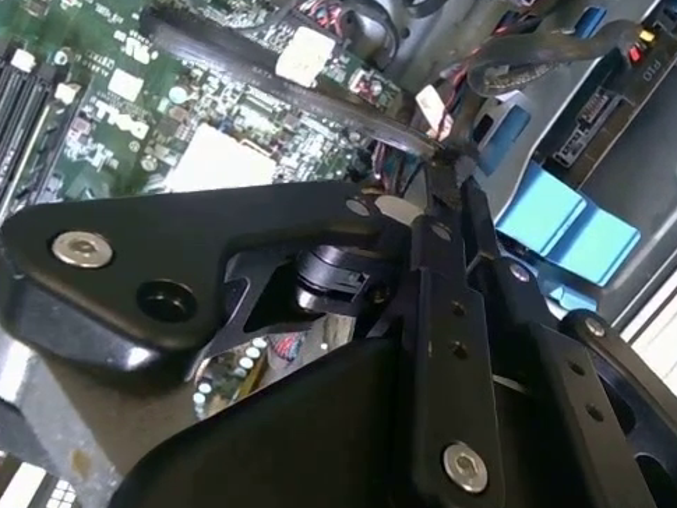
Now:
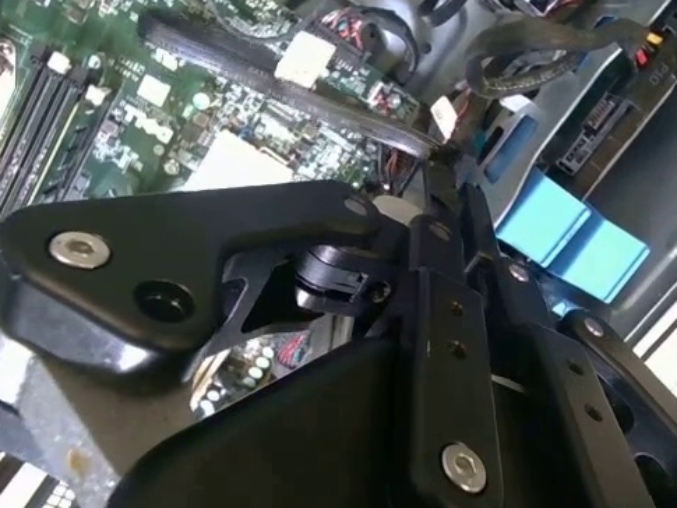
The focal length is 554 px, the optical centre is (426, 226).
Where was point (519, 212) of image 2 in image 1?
[519, 206]
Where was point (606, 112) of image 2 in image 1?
[600, 106]
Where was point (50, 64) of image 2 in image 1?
[14, 63]
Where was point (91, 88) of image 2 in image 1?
[61, 86]
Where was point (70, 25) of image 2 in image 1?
[31, 19]
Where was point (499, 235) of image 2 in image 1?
[498, 228]
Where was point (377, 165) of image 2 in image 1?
[361, 153]
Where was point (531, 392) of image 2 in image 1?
on the gripper
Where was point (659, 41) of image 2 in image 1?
[651, 38]
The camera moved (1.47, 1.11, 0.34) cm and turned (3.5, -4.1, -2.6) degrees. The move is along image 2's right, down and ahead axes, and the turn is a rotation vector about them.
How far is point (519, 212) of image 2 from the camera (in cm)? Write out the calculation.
Match in image 1: (519, 206)
Lens distortion: small
Corrected for the turn = (519, 206) rotated by (-3.5, 4.1, 2.6) degrees = (560, 245)
Parallax in x = 560 - 519 = 41 px
Pixels from centre = 560 - 426 = 134 px
Depth = (focal length · move right - pixels from centre · move ahead) / parallax = (554 · 1.47 - 134 · 0.34) / 41 = (814.38 - 45.56) / 41 = 768.82 / 41 = 18.8 cm
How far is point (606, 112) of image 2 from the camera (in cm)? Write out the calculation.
Match in image 1: (600, 106)
Lens distortion: small
Corrected for the turn = (600, 106) rotated by (-3.5, 4.1, 2.6) degrees = (647, 147)
Parallax in x = 647 - 606 = 41 px
Pixels from centre = 647 - 426 = 221 px
Depth = (focal length · move right - pixels from centre · move ahead) / parallax = (554 · 1.47 - 221 · 0.34) / 41 = (814.38 - 75.14) / 41 = 739.24 / 41 = 18.0 cm
